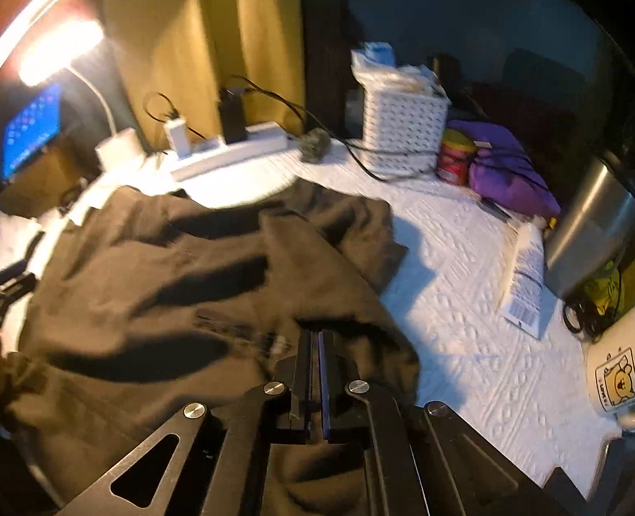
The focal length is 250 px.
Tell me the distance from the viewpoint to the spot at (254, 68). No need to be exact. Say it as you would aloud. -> twenty-eight centimetres
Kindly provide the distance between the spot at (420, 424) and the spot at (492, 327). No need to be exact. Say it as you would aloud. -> sixteen centimetres
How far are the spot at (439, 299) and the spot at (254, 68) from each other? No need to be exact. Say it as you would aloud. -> thirty-eight centimetres
